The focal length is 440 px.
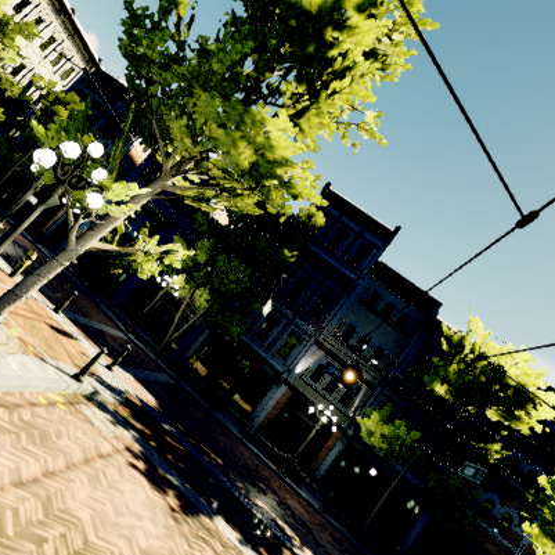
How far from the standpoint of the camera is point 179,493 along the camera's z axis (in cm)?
895

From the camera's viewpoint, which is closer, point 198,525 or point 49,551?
point 49,551

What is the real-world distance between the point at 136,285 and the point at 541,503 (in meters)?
22.5

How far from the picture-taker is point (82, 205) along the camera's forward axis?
23.2 ft

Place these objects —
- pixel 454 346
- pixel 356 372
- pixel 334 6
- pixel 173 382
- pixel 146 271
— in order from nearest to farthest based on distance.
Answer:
pixel 334 6, pixel 146 271, pixel 356 372, pixel 173 382, pixel 454 346

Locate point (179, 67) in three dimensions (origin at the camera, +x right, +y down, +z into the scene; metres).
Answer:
(-1.50, -3.20, 6.37)

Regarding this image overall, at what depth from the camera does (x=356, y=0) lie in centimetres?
703

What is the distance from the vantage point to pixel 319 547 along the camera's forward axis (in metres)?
14.3

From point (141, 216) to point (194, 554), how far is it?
2333cm

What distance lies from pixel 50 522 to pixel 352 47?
776 cm

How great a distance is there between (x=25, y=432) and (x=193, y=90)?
5897 mm

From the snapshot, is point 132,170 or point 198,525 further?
point 132,170

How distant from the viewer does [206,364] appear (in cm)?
2547

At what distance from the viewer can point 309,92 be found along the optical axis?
7523 millimetres

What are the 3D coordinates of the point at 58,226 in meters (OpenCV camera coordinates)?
(-14.87, -3.57, 28.75)

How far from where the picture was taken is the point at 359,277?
87.4 ft

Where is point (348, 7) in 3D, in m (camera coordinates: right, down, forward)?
(1.16, -4.52, 7.15)

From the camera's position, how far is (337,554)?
15.4 metres

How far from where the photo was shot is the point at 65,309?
1590 cm

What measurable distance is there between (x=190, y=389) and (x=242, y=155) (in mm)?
15740

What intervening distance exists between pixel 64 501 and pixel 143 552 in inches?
51.2

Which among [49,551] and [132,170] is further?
[132,170]

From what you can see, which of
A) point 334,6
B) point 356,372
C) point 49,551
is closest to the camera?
point 49,551
